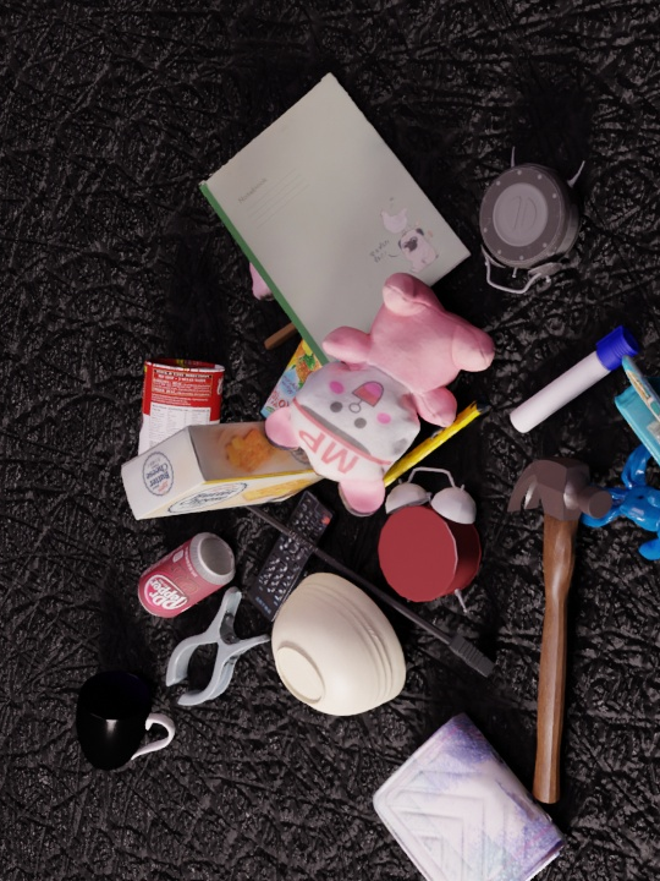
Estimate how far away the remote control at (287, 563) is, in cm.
120.4
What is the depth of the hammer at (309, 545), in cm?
111.7
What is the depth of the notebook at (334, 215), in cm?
111.2
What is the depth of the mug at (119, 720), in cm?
134.4
